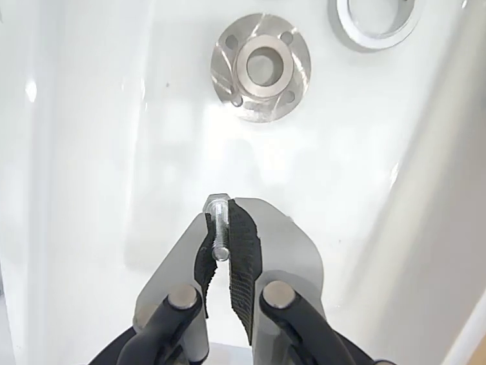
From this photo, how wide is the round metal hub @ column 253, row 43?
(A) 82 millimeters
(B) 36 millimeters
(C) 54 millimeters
(C) 54 millimeters
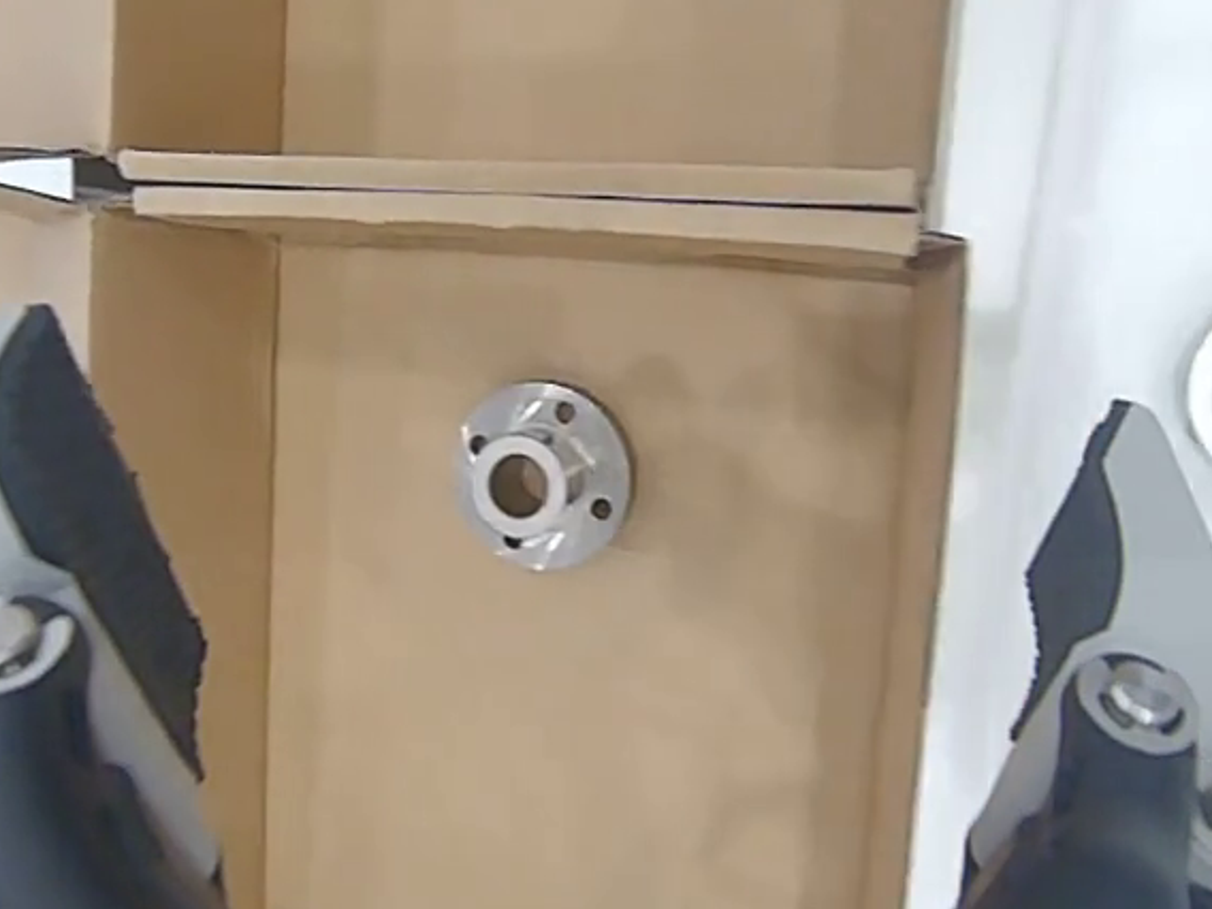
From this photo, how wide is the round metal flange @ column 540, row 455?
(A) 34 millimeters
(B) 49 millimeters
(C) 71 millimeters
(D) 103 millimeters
(B) 49 millimeters
